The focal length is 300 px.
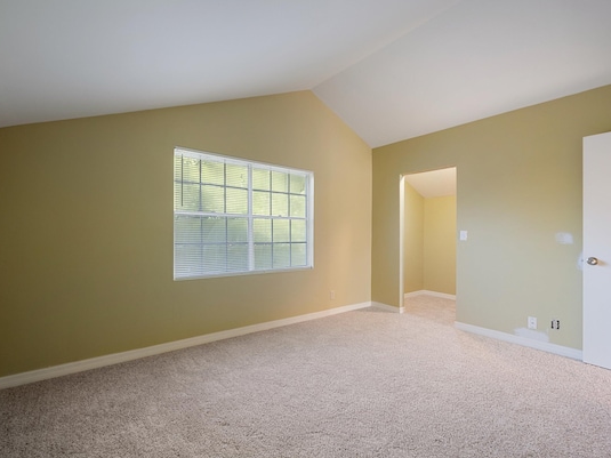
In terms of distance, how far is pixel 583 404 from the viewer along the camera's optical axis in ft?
7.51

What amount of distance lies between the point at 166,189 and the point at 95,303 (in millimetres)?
1251

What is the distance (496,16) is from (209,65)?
2.32 metres

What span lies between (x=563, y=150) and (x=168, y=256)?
4.14 meters

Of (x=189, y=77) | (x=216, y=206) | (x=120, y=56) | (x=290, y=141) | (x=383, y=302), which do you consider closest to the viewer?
(x=120, y=56)

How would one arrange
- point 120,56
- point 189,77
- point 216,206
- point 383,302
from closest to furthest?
1. point 120,56
2. point 189,77
3. point 216,206
4. point 383,302

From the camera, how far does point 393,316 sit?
451 centimetres

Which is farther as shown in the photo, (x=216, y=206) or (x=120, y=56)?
(x=216, y=206)

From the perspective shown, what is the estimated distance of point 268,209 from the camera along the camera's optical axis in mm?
3994

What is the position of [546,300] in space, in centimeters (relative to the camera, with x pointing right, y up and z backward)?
(250, -76, -338)

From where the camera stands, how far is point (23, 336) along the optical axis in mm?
2251

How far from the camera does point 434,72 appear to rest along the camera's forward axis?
3330mm

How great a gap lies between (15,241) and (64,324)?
784 millimetres

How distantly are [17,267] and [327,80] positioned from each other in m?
3.77

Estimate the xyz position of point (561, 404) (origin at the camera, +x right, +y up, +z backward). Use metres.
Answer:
(1.79, -1.24, -2.27)

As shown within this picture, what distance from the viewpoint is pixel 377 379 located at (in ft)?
8.35

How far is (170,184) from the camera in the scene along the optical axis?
10.00 ft

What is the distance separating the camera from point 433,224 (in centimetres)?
624

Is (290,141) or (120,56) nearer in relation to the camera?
(120,56)

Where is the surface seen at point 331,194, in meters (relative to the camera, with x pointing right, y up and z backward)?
(0.37, 0.51, -4.59)

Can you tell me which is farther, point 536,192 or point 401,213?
point 401,213

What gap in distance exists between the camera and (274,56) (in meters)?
2.46

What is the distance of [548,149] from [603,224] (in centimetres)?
91
